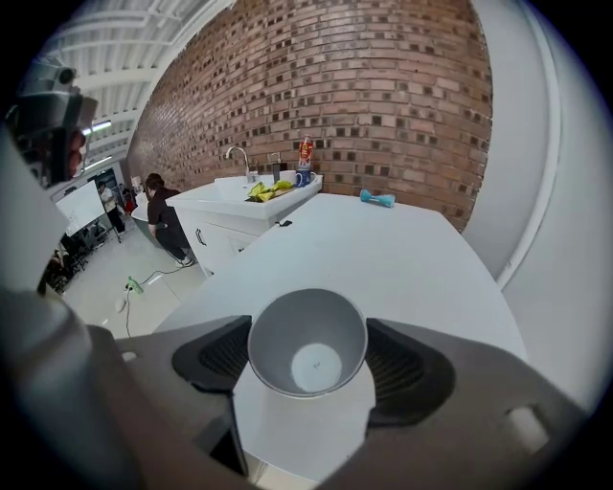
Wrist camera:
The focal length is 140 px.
The distance between the camera and pixel (x=318, y=251) comes out to 0.308 m.
Between pixel (x=215, y=190) and the grey cup near (x=308, y=344), the one that lies farther from the camera is pixel (x=215, y=190).
The camera depth at pixel (x=393, y=159) is 0.580 m.
The camera depth at pixel (x=291, y=344) is 0.098 m.
